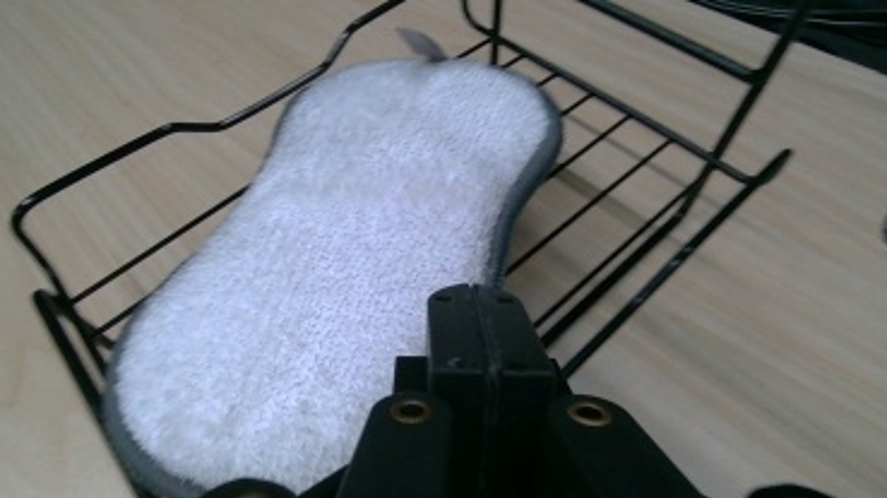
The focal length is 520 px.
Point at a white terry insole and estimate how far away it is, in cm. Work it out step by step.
Location: (371, 222)
Edges: (169, 497), (487, 68)
Apparent size = √((487 - 169)² + (497 - 68)²) = 534 px
Physical size ≈ 15.4 cm
Depth = focal length · physical size / apparent size = 520 · 15.4 / 534 = 15.0 cm
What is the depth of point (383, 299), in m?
0.135
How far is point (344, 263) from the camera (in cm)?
14.0
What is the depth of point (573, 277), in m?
0.195
